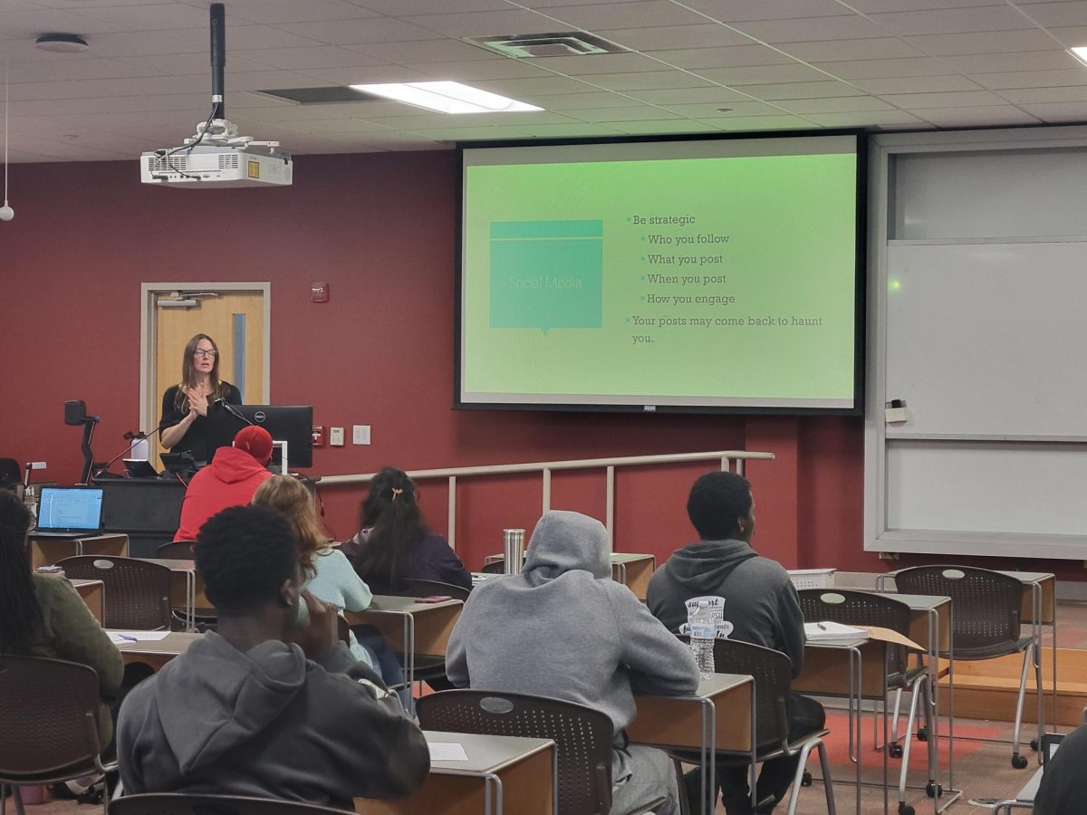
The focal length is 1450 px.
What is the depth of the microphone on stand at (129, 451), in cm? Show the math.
Endpoints: (90, 472), (160, 472)
Real size ~ 38.1 cm
Apparent size = 160 - 90 = 70 px
Distance = focal length * real size / apparent size = 1450 * 38.1 / 70 = 789.2 cm
